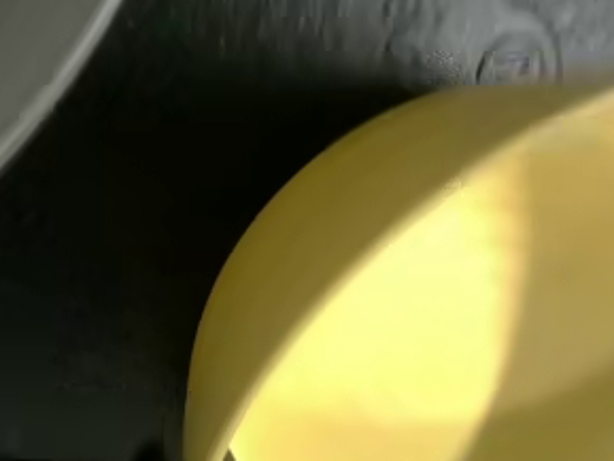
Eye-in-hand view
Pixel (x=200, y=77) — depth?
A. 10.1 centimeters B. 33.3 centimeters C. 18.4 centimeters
A
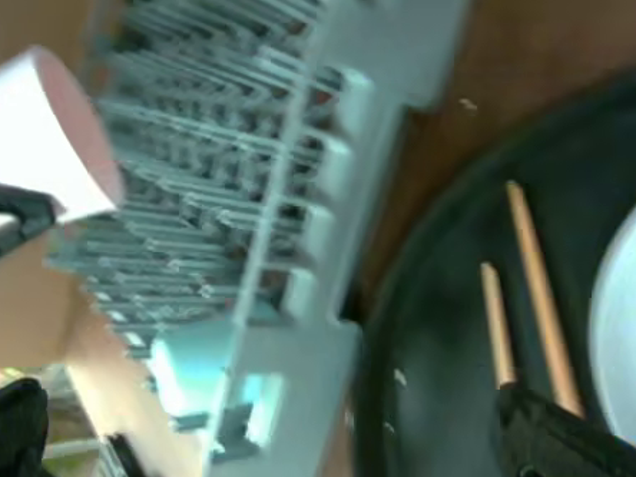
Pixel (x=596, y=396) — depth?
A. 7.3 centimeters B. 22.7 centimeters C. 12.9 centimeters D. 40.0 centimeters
B
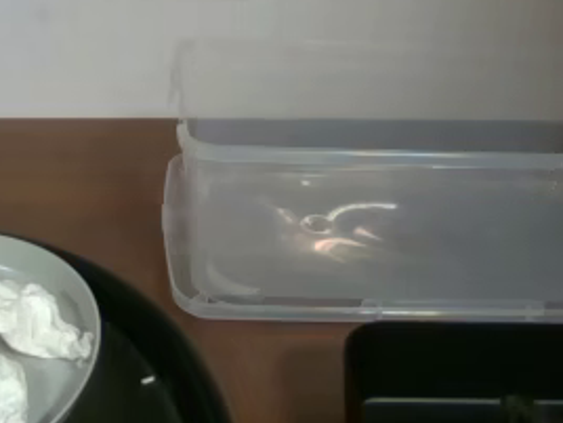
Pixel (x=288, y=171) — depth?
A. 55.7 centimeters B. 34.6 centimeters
B
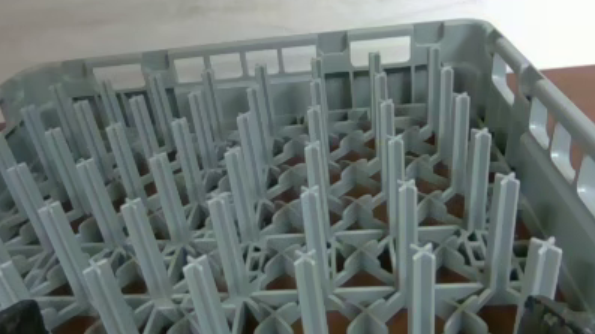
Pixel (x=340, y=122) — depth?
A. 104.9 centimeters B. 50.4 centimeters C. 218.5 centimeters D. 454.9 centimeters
B
